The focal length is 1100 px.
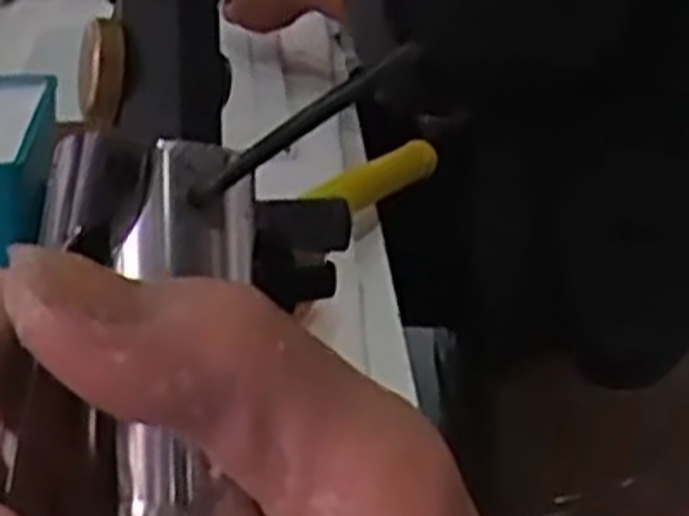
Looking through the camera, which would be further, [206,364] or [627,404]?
[627,404]

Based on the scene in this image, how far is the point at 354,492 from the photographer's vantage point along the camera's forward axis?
15.7 cm

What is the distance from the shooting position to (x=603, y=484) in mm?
1125

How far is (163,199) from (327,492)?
52 millimetres

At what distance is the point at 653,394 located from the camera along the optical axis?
1.038 metres

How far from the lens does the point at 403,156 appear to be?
850mm

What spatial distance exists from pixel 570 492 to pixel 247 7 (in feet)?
2.054

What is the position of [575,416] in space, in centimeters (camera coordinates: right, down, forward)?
(22.5, 15.5, 106.6)

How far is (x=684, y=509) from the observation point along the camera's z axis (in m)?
1.170

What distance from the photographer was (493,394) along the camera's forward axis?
1.084 metres

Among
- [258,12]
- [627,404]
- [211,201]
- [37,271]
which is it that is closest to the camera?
[37,271]

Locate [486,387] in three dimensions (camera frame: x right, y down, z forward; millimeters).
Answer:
(141, 130, 1094)

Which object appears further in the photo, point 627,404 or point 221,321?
point 627,404

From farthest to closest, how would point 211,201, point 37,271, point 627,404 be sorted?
point 627,404 → point 211,201 → point 37,271

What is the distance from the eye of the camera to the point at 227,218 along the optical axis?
6.79 inches

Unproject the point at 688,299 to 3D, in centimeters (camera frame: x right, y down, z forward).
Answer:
(38.7, 4.7, 124.6)

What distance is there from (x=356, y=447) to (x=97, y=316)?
0.043m

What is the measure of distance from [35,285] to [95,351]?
0.011 meters

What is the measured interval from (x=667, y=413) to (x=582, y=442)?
8.6 cm

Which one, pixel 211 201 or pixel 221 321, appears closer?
pixel 221 321

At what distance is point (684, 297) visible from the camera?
1246 millimetres

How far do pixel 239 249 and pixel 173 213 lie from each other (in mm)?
13

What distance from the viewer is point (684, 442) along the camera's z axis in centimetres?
110.5
